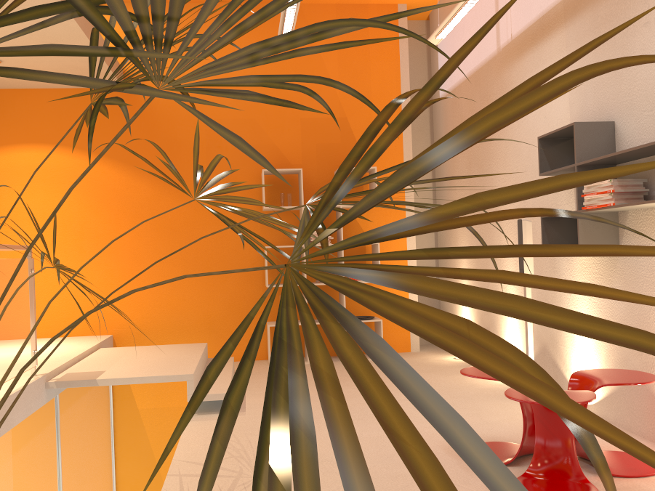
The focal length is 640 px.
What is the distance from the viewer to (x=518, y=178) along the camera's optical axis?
17.2 ft

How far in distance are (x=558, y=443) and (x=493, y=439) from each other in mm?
715

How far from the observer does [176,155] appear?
683 cm

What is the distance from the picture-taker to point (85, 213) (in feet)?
22.0

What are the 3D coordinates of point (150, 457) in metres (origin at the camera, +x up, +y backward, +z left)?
(-2.24, -6.74, 1.86)

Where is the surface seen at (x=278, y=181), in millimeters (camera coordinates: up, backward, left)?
(687, -6958, 535)

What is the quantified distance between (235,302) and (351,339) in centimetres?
623

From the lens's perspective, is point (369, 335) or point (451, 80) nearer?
point (369, 335)

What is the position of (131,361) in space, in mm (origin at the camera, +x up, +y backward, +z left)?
(-946, -5218, 1601)

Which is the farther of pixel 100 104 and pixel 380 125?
pixel 380 125

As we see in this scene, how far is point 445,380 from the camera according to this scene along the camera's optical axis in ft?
18.1

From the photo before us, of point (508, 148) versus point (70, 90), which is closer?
point (508, 148)

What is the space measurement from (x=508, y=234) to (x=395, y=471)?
2.81 metres

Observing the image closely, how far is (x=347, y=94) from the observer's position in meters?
7.07

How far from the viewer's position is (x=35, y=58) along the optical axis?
569 cm

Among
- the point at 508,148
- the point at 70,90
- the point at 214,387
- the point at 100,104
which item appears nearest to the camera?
the point at 100,104

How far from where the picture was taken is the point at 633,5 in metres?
3.67

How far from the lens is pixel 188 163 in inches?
269

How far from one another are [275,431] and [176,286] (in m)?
6.25

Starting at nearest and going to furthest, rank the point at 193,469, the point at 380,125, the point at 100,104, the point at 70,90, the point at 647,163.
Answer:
the point at 647,163, the point at 100,104, the point at 380,125, the point at 193,469, the point at 70,90

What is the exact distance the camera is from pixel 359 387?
0.70 m

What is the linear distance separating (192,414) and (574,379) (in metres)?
3.00

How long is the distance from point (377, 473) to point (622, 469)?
1.19 meters
